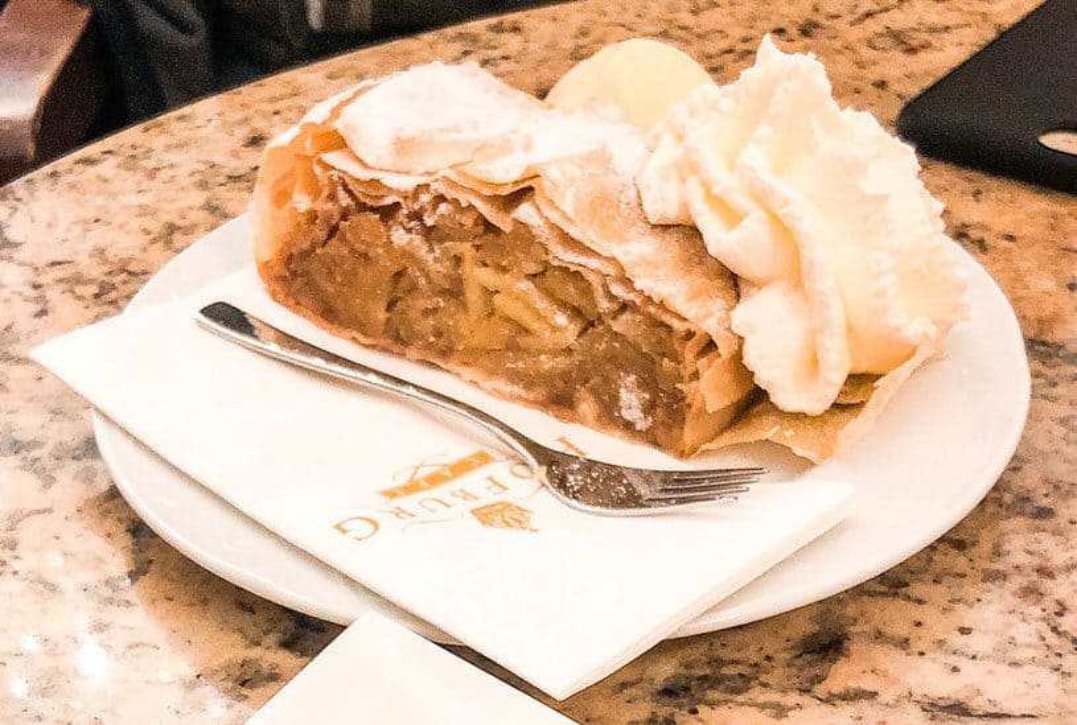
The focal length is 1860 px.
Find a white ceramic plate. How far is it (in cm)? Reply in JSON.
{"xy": [882, 468], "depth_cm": 38.7}
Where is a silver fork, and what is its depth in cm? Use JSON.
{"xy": [538, 457], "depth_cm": 39.3}
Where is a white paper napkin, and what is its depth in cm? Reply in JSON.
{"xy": [430, 493], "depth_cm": 38.2}
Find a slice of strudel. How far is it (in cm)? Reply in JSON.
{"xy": [504, 254], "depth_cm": 44.3}
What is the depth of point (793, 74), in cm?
41.5
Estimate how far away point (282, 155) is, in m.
0.468
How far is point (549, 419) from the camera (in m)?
0.433
